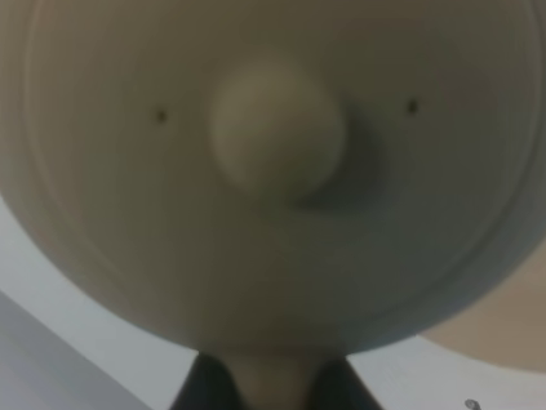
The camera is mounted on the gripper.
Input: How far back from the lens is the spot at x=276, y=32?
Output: roughly 0.083 m
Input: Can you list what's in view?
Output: round knobbed object, dark gripper tips, white surface, tan rounded shape, grey area
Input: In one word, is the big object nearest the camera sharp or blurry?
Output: blurry
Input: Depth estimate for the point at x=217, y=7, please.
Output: roughly 0.082 m
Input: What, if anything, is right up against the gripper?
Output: a round, greyish-beige object with a knob
